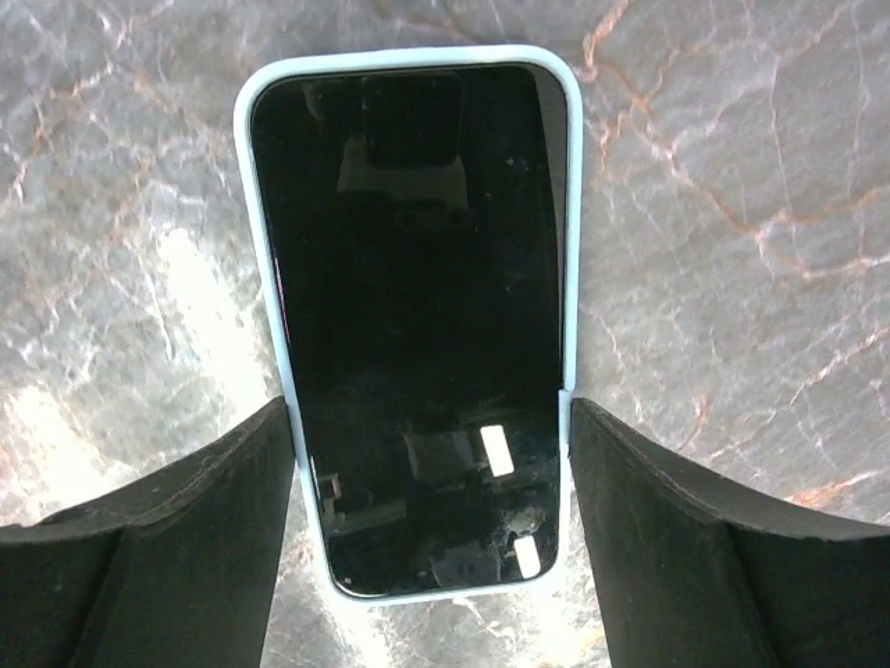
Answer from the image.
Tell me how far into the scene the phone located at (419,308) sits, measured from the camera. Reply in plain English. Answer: I'd estimate 14.0 cm.
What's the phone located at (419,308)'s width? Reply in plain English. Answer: 8.0 cm
